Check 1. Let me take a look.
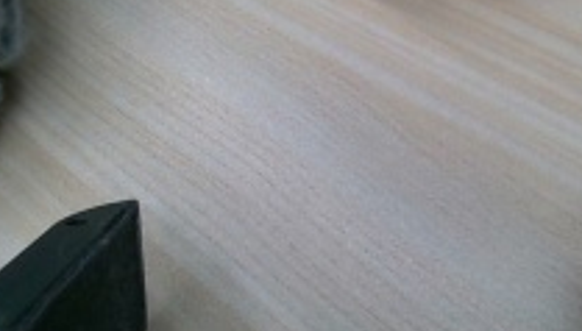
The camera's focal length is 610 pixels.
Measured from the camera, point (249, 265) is 10.8 centimetres away.
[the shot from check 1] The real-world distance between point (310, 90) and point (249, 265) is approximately 4.0 centimetres.
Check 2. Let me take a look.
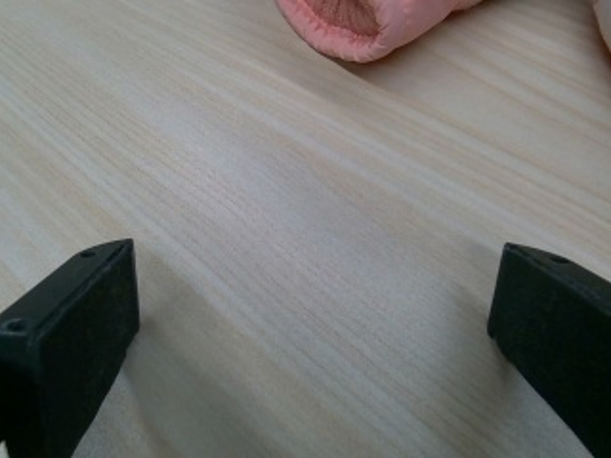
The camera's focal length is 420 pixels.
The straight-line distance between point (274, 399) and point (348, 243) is 4.4 centimetres.
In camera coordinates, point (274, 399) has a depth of 9.3 centimetres.
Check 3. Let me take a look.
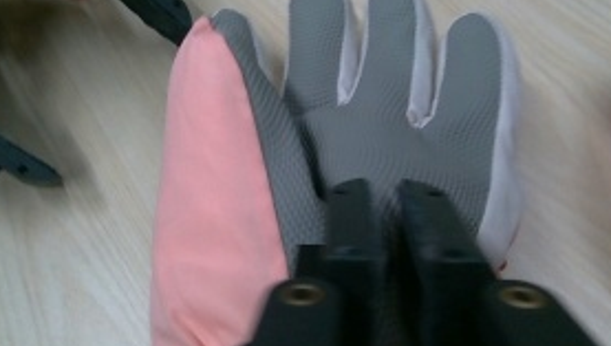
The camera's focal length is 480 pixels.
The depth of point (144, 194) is 18.6 centimetres.
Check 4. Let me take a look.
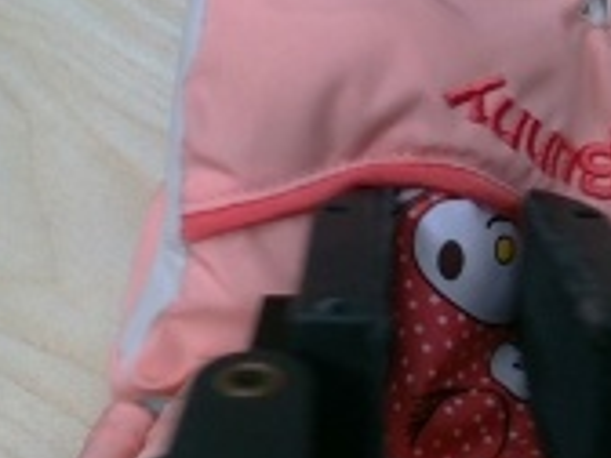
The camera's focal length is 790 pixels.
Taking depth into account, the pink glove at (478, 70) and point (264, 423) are 5.6 centimetres apart.
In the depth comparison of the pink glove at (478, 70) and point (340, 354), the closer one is point (340, 354).
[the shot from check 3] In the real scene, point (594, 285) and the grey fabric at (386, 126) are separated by 8.2 centimetres, point to point.
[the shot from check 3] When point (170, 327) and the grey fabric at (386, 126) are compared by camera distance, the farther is the grey fabric at (386, 126).
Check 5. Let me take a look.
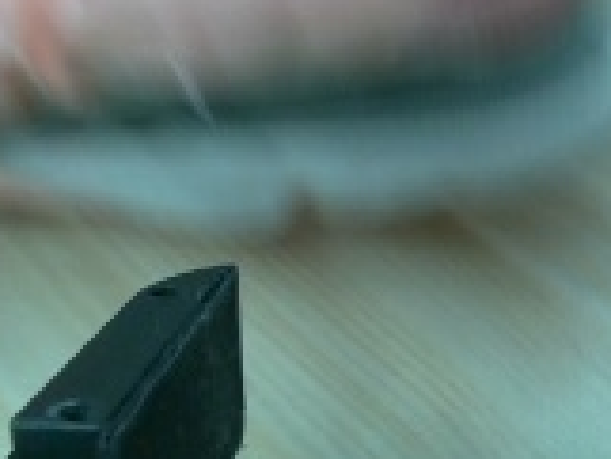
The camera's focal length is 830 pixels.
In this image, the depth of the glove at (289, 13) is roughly 11.3 centimetres.
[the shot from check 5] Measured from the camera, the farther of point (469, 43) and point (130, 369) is point (469, 43).
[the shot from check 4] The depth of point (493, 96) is 9.9 centimetres.
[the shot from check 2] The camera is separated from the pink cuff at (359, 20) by 13.1 centimetres.
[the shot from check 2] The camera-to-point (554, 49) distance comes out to 15.3 centimetres.
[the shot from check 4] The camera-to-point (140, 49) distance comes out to 15.4 centimetres.
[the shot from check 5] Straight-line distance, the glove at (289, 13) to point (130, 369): 5.7 centimetres.
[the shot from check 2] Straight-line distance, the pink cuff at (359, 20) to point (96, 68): 9.0 centimetres.
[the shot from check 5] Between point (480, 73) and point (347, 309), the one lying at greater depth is point (347, 309).
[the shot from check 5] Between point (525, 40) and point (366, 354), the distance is 6.1 centimetres.
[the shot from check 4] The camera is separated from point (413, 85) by 9.7 centimetres.
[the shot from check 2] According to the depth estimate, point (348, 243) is 11.2 centimetres from the camera.
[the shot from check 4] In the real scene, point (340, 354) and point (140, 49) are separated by 10.0 centimetres, point to point.
